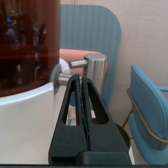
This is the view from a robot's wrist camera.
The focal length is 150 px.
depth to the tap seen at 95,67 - 7.2 in
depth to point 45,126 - 7.6 in
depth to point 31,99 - 6.3 in
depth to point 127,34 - 44.3 in
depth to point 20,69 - 5.8 in
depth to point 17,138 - 6.5 in
